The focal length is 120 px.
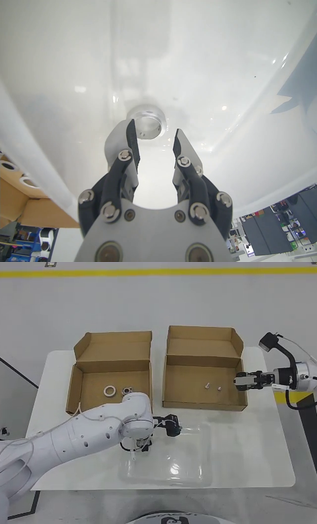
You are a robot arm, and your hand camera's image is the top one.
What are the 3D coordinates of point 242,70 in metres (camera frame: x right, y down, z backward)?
(0.089, -0.062, -0.113)

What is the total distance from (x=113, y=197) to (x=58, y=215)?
35.5cm

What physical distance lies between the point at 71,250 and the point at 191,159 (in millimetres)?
781

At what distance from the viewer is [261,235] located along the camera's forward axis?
271.0 centimetres

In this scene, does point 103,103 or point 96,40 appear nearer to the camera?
point 96,40

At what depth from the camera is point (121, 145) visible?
0.328ft

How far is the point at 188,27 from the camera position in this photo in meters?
0.09

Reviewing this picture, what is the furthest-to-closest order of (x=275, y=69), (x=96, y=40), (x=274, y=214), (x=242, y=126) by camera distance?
1. (x=274, y=214)
2. (x=242, y=126)
3. (x=275, y=69)
4. (x=96, y=40)

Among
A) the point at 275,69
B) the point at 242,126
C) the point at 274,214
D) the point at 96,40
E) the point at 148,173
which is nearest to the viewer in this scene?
the point at 96,40

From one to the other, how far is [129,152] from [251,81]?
0.476 feet

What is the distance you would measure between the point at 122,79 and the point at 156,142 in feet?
0.30

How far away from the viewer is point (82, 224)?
0.194 ft

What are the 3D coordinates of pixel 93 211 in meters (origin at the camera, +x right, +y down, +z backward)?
(-0.034, 0.044, -0.064)

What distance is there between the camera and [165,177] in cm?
24.6

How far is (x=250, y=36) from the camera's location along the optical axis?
9.4 centimetres

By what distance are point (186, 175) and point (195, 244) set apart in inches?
1.43

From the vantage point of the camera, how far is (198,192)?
6.8 cm

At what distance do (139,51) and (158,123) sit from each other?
7.7 centimetres

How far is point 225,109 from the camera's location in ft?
0.47

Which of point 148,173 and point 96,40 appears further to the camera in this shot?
point 148,173

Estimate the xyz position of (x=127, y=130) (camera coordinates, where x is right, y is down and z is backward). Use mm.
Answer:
(-25, -2, -110)

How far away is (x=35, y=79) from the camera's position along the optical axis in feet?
0.34

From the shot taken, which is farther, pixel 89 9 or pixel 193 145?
pixel 193 145
